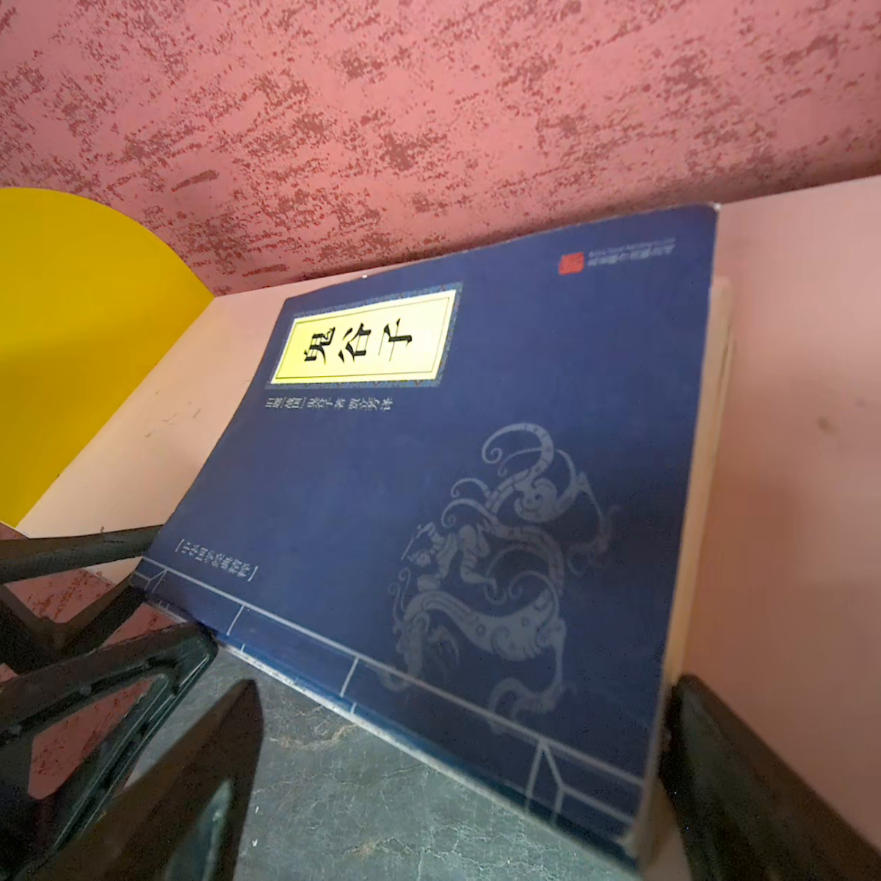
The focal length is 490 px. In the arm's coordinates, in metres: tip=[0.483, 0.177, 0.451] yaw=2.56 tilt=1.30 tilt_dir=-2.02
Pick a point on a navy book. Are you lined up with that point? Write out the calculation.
Navy book: at (429, 537)
Where the gripper would land if lowered vertically: (473, 724)
Gap right in the image ≈ -0.009 m
Gap up in the image ≈ 0.042 m
Image right, in the arm's axes = (cos(yaw), sin(yaw)) = (cos(2.56), sin(2.56)) = (-0.836, 0.549)
Image up, in the arm's axes = (-sin(yaw), cos(yaw)) = (-0.549, -0.836)
Move = gap right * image right + gap up * image up = -0.009 * (-0.836, 0.549) + 0.042 * (-0.549, -0.836) = (-0.016, -0.040) m
Goal = tip + move = (0.483, 0.177) + (-0.016, -0.040) = (0.467, 0.137) m
Distance to move = sqrt((-0.016)^2 + (-0.040)^2) = 0.043 m
Lined up (within 0.02 m)? 0.043 >= 0.02, so no
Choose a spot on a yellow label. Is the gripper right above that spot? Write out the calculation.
Yellow label: at (385, 341)
Where the gripper would land if lowered vertically: (473, 724)
Gap right in the image ≈ -0.025 m
Gap up in the image ≈ 0.116 m
Image right, in the arm's axes = (cos(yaw), sin(yaw)) = (cos(2.56), sin(2.56)) = (-0.836, 0.549)
Image up, in the arm's axes = (-sin(yaw), cos(yaw)) = (-0.549, -0.836)
Move = gap right * image right + gap up * image up = -0.025 * (-0.836, 0.549) + 0.116 * (-0.549, -0.836) = (-0.043, -0.111) m
Goal = tip + move = (0.483, 0.177) + (-0.043, -0.111) = (0.440, 0.066) m
Distance to move = sqrt((-0.043)^2 + (-0.111)^2) = 0.119 m
Lined up (within 0.02 m)? 0.119 >= 0.02, so no
